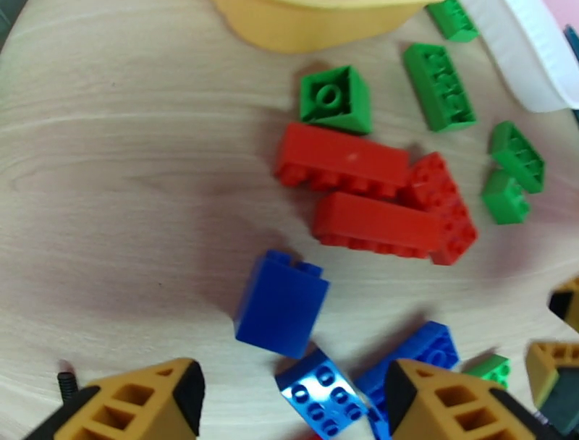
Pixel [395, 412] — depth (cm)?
About 8.0 cm.
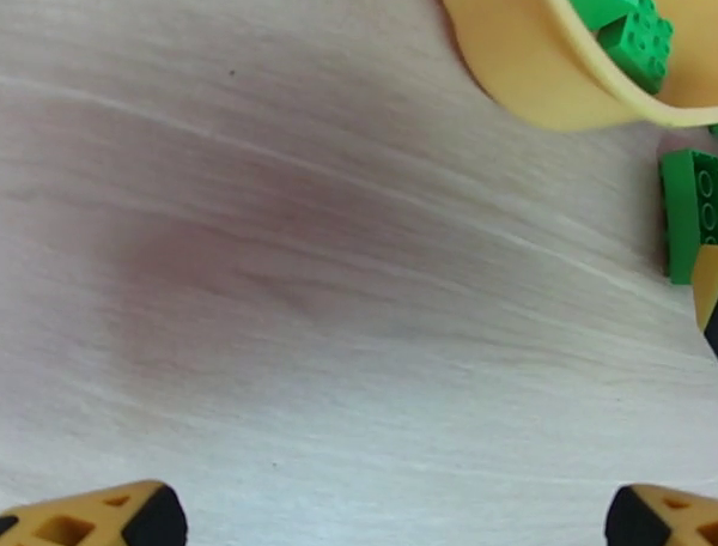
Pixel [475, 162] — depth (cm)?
About 17.4 cm.
